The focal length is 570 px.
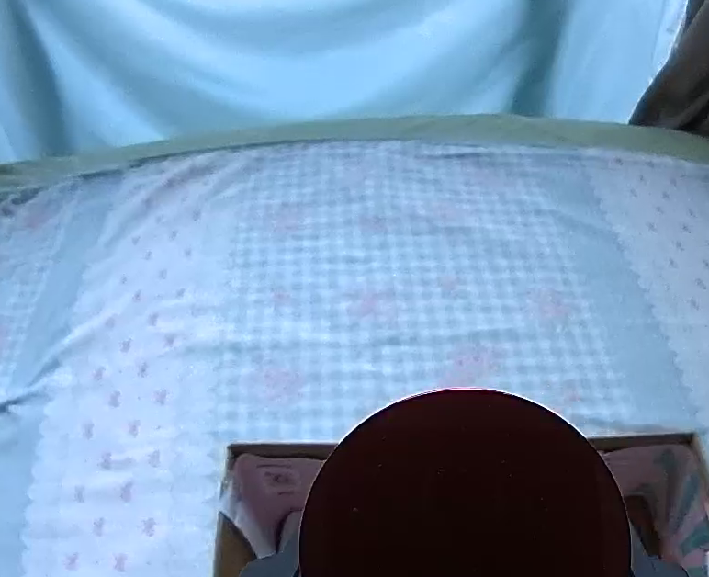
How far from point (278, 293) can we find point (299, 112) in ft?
1.760

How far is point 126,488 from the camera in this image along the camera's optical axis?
16.41 inches

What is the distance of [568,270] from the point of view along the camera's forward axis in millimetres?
552

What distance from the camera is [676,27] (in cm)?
80.3

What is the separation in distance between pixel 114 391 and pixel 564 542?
48.6 centimetres

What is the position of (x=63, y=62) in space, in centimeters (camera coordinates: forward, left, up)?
(87.4, 54.1, 41.8)

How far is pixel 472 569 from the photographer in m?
0.071

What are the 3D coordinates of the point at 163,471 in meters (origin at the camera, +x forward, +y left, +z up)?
(0.426, 0.160, -0.141)

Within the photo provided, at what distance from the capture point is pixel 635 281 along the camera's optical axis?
0.539 m

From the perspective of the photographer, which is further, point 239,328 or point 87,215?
point 87,215

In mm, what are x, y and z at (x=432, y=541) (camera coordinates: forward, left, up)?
(73, -10, -35)

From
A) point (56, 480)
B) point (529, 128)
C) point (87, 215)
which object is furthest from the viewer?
point (529, 128)

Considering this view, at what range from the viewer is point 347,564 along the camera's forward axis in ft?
0.243

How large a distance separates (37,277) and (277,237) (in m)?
0.295

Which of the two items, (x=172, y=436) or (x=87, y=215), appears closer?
(x=172, y=436)

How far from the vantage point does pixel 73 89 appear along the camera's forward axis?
3.007ft

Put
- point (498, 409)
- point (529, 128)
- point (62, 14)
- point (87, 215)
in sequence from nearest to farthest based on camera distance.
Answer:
point (498, 409) < point (87, 215) < point (529, 128) < point (62, 14)

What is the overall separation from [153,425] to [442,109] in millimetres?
757

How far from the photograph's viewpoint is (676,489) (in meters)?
0.332

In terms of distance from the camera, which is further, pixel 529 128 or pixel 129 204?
pixel 529 128

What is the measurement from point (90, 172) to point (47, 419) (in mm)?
375

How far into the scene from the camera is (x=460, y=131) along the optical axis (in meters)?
0.726

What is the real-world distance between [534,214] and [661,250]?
151 mm
